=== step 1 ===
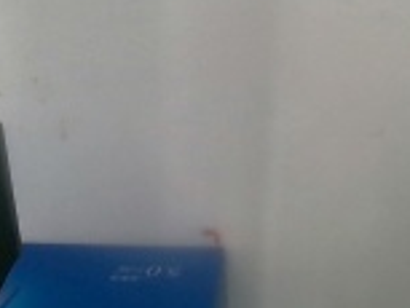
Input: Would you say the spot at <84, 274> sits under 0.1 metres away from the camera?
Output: nope
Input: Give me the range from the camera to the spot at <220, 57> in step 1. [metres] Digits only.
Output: 0.284
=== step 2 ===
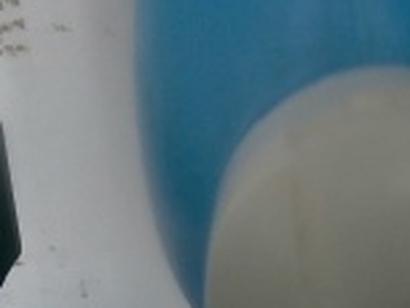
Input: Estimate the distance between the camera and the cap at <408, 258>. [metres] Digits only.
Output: 0.039
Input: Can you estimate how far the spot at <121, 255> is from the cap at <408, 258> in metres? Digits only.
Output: 0.289
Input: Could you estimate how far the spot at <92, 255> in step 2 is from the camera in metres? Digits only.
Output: 0.321
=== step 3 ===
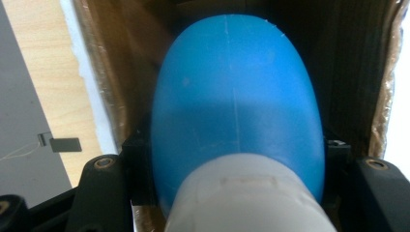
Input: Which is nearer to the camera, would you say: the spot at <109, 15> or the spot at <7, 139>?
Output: spot at <109, 15>
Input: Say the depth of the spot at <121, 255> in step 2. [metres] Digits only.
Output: 0.319
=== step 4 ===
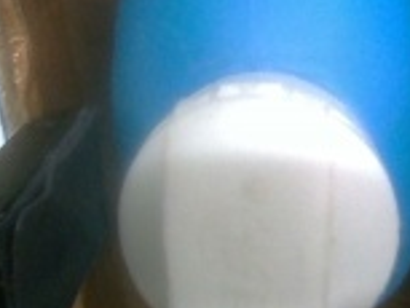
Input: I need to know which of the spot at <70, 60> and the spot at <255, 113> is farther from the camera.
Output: spot at <70, 60>
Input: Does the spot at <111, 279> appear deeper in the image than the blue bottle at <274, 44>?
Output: yep
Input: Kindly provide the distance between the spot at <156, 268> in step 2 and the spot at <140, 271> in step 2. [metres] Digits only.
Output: 0.009
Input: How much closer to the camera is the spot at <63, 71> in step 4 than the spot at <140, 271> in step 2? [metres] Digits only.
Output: 0.206
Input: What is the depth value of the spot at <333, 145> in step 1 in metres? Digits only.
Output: 0.291
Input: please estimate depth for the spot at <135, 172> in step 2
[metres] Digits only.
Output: 0.303
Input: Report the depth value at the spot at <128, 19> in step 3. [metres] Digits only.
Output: 0.096
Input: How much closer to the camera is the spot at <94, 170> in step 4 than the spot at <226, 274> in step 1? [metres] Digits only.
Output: 0.229
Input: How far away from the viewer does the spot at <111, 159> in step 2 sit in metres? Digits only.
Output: 0.302
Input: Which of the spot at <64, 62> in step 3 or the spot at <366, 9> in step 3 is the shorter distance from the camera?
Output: spot at <366, 9> in step 3
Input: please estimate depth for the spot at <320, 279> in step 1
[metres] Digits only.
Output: 0.315
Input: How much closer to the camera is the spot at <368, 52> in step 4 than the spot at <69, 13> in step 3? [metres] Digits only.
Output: 0.155
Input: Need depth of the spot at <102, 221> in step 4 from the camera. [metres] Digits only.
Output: 0.095
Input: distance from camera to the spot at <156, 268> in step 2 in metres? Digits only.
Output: 0.319
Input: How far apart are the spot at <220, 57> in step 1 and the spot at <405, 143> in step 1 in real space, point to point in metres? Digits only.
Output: 0.102
